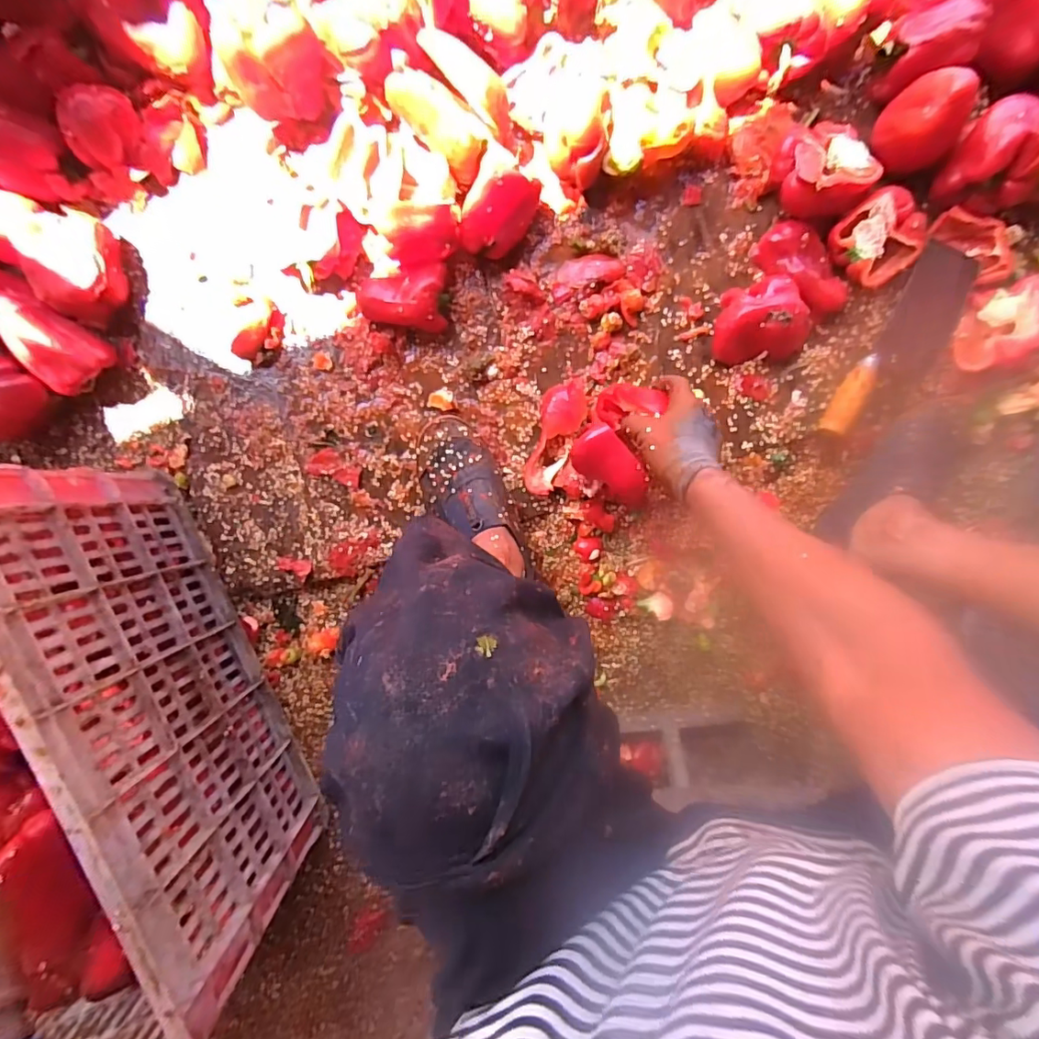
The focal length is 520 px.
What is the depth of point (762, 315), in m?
0.557
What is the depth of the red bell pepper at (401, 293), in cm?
58.3
